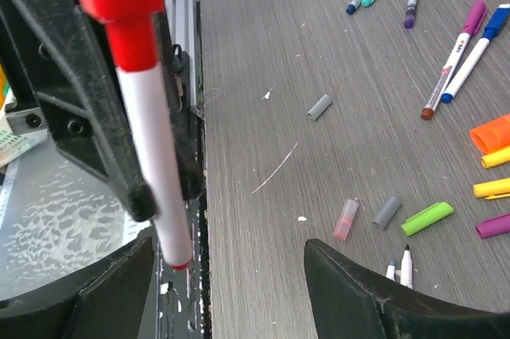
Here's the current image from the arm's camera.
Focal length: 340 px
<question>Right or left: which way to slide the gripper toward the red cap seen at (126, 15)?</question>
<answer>left</answer>
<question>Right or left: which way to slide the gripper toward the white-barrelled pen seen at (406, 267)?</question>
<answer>right</answer>
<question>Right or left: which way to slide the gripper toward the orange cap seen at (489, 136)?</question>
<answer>right</answer>
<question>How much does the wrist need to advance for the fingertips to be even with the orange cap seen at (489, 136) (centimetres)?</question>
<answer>That'd be 14.3 cm.</answer>
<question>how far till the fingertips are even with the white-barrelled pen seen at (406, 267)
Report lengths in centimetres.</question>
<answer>Approximately 5.7 cm.</answer>
